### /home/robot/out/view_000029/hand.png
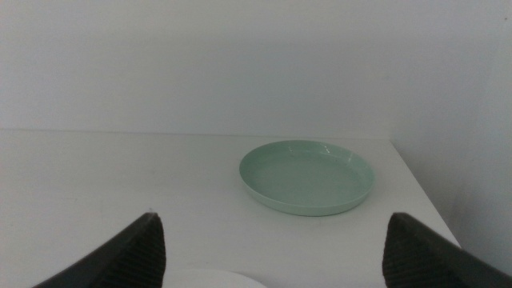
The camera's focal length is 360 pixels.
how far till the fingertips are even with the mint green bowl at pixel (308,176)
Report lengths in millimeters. 366
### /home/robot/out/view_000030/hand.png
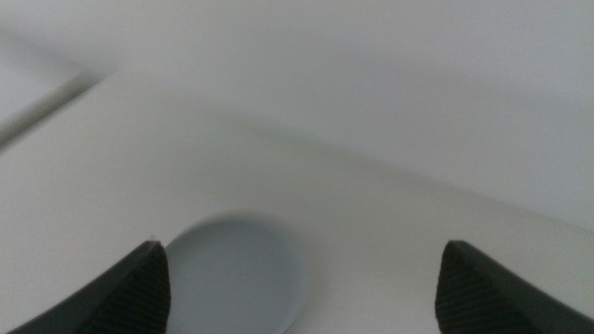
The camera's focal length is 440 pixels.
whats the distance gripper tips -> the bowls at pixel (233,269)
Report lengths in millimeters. 443
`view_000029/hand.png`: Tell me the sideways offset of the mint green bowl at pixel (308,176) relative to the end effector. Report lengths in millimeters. right: 66
